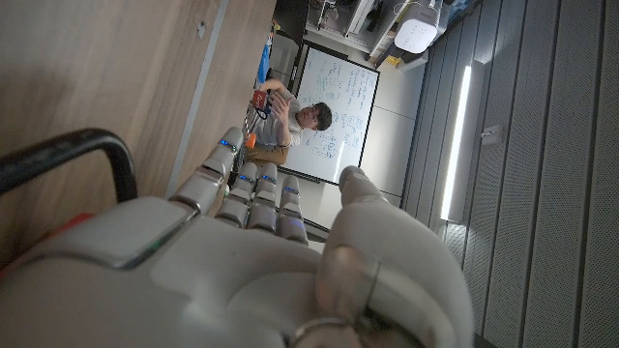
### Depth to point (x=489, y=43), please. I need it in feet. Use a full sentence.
Seen from the camera, point (x=489, y=43) lies at a depth of 5.8 feet.

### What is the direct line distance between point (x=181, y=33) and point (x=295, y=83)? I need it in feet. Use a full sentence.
Point (x=181, y=33) and point (x=295, y=83) are 6.3 feet apart.

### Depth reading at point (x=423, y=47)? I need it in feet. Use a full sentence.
The distance between the camera and point (x=423, y=47) comes out to 6.0 feet.

